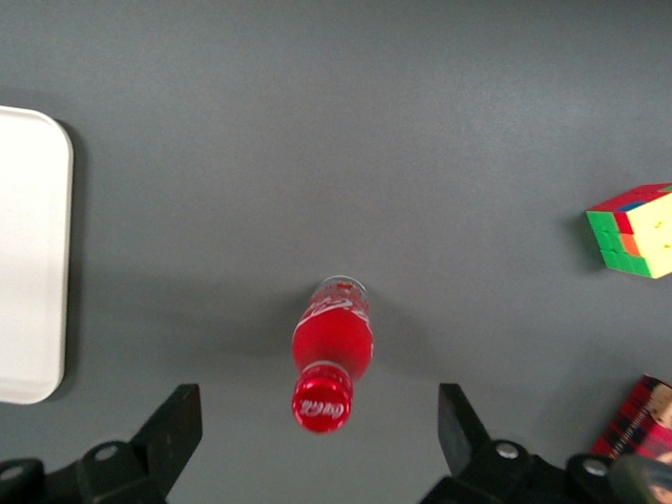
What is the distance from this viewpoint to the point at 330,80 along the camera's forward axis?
0.34 m

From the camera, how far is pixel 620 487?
83mm

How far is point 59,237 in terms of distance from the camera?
1.191 feet

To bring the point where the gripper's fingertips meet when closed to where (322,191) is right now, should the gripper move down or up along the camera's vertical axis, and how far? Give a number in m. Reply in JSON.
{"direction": "up", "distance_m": 0.107}

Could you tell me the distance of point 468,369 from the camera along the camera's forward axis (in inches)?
14.69

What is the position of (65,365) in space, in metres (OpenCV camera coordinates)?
(-0.261, 0.108, 0.380)

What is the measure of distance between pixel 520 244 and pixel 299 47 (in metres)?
0.26

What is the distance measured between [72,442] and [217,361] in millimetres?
168

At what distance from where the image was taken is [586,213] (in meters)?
0.35

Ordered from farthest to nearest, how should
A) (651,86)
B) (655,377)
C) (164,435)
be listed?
1. (655,377)
2. (651,86)
3. (164,435)

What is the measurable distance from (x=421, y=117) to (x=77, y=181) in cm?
31.0

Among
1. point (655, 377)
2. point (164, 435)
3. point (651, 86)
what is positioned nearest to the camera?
point (164, 435)

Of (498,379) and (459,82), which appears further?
(498,379)

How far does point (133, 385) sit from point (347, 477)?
0.728 feet

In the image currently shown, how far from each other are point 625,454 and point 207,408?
377 millimetres

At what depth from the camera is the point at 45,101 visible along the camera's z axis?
1.153 ft

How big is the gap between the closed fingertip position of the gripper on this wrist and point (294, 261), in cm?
21.6

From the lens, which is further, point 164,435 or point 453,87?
point 453,87

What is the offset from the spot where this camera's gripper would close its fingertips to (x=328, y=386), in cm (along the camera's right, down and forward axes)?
(0.4, 0.9, 3.1)

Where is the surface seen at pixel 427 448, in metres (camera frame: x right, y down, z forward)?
(0.083, 0.187, 0.383)

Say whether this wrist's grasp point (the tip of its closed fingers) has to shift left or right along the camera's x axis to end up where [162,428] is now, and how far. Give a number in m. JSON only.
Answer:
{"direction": "left", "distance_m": 0.041}

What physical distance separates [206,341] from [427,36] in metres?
0.33

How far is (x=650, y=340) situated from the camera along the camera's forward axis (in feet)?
1.20

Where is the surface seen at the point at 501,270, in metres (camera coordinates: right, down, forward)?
(0.144, 0.016, 0.362)

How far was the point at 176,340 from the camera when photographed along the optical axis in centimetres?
37.5

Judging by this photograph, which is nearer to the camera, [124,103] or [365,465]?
[124,103]

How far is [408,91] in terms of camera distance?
34.5cm
